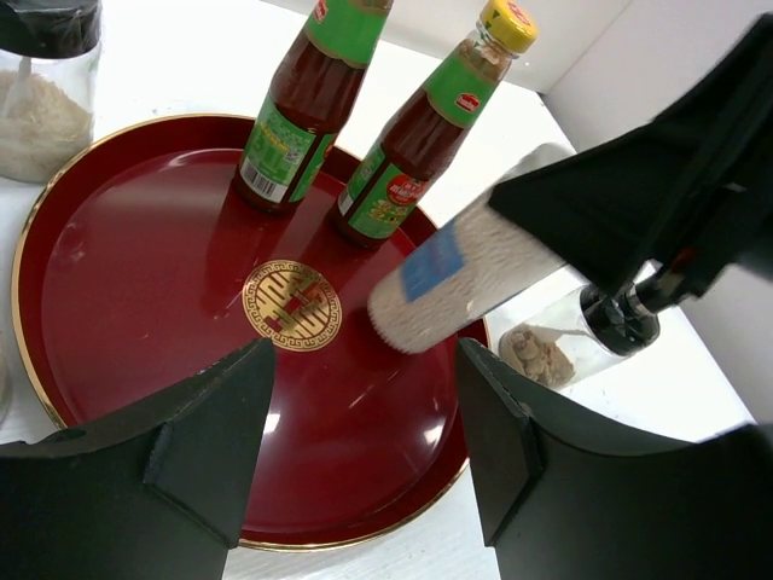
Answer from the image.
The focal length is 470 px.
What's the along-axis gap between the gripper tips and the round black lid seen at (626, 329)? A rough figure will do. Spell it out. Eleven centimetres
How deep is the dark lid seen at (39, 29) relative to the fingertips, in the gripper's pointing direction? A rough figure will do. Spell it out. Fourteen centimetres
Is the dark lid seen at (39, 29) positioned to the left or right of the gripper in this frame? Left
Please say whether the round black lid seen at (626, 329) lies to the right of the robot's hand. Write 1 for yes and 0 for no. 1
